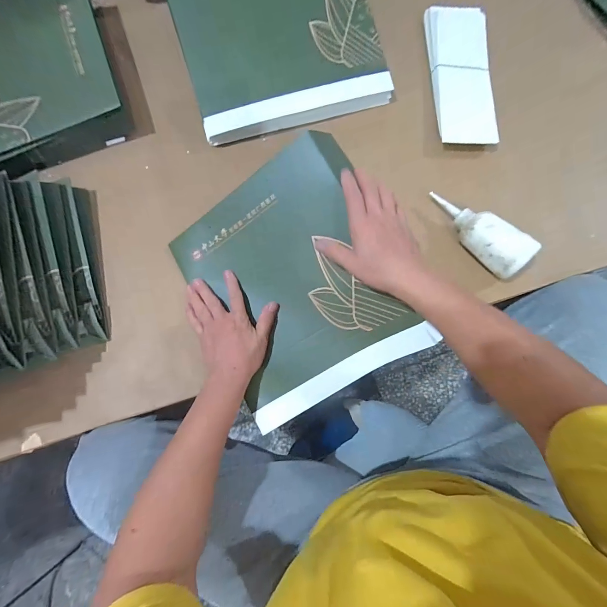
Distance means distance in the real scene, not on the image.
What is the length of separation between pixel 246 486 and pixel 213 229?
36.2 cm

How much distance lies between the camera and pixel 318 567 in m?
0.233

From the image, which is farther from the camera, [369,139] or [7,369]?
[369,139]

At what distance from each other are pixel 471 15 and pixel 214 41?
0.463 metres

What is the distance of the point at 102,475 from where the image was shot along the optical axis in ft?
1.169

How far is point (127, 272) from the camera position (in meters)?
0.473

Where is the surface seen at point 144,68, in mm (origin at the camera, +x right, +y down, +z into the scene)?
(-291, -431, 550)

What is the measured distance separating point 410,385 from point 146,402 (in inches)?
35.38

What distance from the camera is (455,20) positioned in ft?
1.781

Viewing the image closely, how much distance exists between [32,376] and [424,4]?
91.1cm

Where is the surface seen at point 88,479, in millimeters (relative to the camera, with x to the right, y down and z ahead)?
(-255, 208, 356)

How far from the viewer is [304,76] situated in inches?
20.23

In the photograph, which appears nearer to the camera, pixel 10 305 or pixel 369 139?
pixel 10 305

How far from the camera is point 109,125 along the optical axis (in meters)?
0.512

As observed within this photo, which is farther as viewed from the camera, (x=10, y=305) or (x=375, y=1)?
(x=375, y=1)

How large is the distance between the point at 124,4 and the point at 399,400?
49.13 inches

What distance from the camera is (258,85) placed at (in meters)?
0.517

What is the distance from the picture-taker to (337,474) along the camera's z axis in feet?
1.504

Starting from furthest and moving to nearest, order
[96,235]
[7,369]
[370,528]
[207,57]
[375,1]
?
[375,1]
[207,57]
[96,235]
[7,369]
[370,528]

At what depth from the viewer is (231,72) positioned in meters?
0.517

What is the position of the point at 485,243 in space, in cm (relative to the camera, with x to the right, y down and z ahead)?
(25.6, -8.5, 42.2)

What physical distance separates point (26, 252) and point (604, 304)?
2.504 ft

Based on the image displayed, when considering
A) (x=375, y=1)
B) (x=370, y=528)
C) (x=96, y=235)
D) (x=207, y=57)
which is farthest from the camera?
(x=375, y=1)
